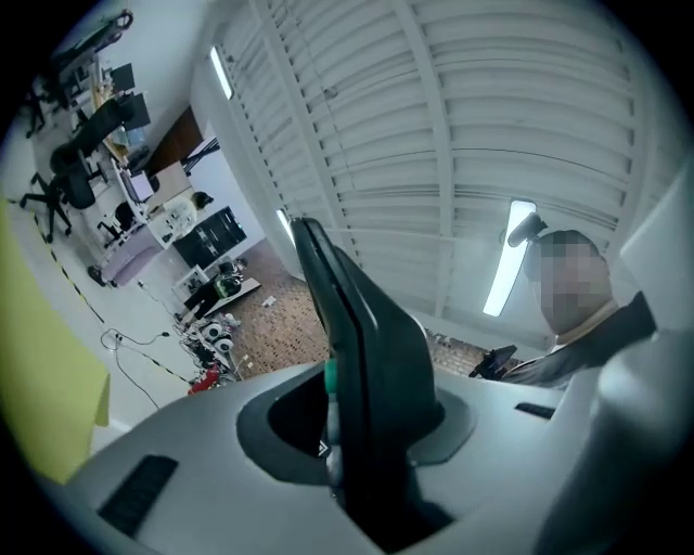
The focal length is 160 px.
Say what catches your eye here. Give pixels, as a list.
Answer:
- calculator (375,346)

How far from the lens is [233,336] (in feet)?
9.979

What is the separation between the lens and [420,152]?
1.268 meters

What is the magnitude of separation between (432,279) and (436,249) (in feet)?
1.652

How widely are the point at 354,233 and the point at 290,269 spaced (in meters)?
2.440

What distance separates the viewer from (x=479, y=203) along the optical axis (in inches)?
48.18

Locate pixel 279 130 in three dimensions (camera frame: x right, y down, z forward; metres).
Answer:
(-1.106, -2.281, 1.919)

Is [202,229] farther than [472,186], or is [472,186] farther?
[202,229]

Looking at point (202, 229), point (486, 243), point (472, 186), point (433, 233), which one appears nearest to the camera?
point (472, 186)

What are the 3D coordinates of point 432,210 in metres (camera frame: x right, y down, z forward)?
(0.886, -0.718, 1.598)

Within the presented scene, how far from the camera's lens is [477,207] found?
4.147 feet

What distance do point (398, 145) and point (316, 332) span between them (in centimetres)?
283.7

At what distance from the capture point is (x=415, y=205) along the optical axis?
1.674 metres

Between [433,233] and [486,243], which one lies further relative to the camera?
[433,233]

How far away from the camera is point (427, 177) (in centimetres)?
139.4

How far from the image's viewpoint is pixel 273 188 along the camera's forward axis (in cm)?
295.5

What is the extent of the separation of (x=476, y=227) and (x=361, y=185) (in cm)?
140.9

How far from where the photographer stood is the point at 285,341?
2673 mm
